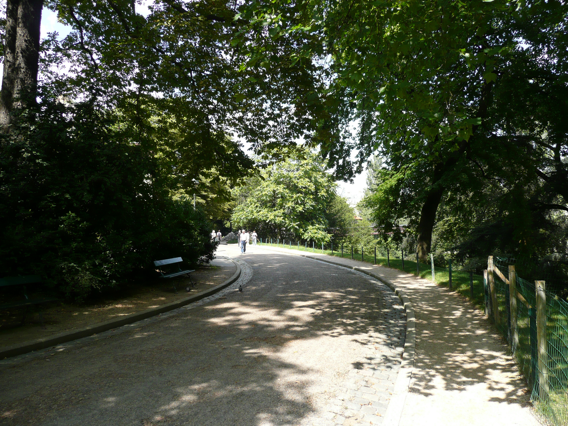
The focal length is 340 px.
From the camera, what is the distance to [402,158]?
16.7 metres

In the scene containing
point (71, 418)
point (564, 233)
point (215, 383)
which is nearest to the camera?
point (71, 418)

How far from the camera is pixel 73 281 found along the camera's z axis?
726 cm

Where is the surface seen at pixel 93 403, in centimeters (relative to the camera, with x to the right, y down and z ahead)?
(-213, 213, 384)

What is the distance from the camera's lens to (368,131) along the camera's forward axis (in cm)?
1809

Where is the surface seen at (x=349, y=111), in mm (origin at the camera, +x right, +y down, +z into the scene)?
(3375, -5252, 17750)

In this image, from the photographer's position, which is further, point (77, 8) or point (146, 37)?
point (77, 8)

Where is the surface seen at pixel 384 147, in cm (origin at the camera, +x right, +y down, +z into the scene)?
(483, -316, 1655)

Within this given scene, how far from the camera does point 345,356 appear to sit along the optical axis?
5348 mm

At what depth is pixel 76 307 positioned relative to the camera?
7.86m

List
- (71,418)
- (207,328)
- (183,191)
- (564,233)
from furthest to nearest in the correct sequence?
(564,233)
(183,191)
(207,328)
(71,418)

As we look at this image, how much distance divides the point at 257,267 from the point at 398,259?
749cm

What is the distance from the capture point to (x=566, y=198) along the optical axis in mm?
15641

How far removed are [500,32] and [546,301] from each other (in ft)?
44.1

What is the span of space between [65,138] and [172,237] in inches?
192

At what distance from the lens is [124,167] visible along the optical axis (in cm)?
839

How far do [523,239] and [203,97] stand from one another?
1418 centimetres

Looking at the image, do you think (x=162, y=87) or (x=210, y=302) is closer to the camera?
(x=210, y=302)

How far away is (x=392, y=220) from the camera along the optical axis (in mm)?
19438

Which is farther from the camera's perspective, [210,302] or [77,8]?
[77,8]

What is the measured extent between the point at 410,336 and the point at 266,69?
549 cm

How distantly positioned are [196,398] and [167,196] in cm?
748

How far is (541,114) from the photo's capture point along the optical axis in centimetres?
1416
